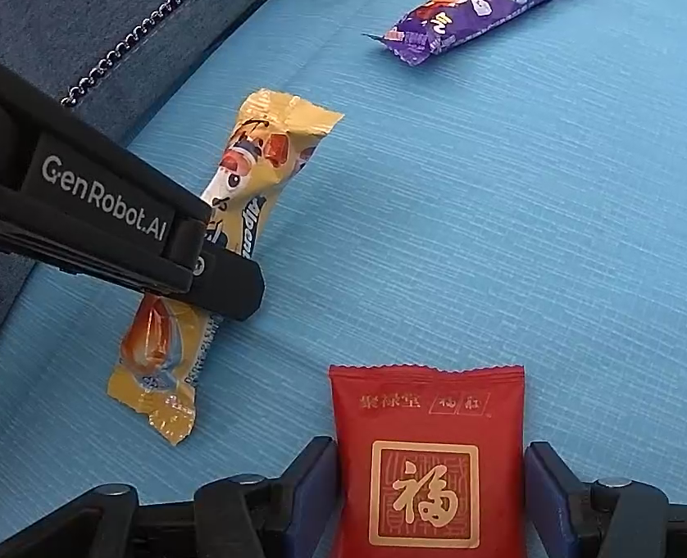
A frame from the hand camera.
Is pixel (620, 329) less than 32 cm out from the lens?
Yes.
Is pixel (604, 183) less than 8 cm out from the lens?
No.
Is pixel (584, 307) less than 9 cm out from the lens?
No.
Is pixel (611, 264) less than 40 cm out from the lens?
Yes.
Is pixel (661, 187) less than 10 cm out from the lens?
No.
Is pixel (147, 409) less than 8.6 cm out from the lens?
No.
